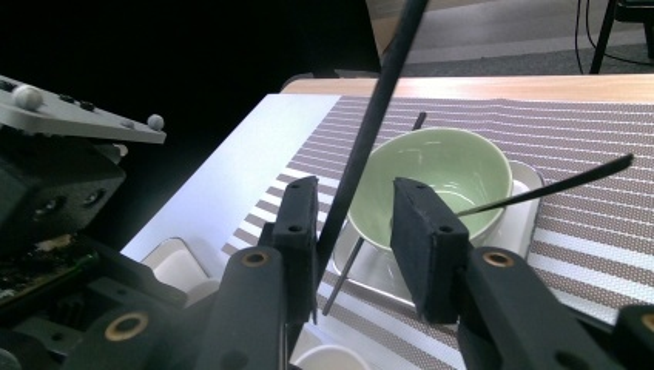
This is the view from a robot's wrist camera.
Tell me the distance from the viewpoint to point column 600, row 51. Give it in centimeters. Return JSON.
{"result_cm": 89}
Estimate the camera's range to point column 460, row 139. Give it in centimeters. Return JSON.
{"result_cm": 27}
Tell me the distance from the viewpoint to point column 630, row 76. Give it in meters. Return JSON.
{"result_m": 0.33}
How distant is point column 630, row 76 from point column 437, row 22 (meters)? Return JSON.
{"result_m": 1.69}
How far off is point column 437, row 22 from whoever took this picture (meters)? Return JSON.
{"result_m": 1.81}
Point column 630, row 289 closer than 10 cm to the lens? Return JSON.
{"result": false}
